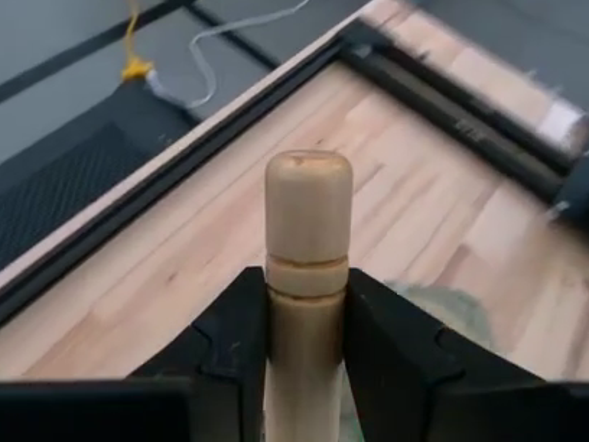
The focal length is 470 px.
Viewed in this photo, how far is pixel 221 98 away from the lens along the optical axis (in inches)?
64.78

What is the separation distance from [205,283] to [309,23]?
179.3cm

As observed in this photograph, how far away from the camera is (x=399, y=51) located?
1.966 feet

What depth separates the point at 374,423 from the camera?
0.08 meters

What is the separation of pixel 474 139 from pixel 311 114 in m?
0.19

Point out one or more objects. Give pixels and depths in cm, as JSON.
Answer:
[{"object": "hand fork", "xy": [305, 273], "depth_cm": 8.9}]

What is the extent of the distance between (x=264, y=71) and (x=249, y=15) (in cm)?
33.2

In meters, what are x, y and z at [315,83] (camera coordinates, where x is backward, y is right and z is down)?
(-0.566, 0.024, -0.167)

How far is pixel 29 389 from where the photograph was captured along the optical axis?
35mm

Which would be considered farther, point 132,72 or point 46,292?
point 132,72

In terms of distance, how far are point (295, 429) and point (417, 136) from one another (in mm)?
499

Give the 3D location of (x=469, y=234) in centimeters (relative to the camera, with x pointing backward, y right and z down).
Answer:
(-50.1, 18.2, 1.4)

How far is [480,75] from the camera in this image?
2.086 feet

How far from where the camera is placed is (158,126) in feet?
2.20

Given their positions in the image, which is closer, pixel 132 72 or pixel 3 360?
pixel 3 360

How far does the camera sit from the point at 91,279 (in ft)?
1.27

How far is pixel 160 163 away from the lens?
1.457 ft

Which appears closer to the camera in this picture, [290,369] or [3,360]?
[290,369]
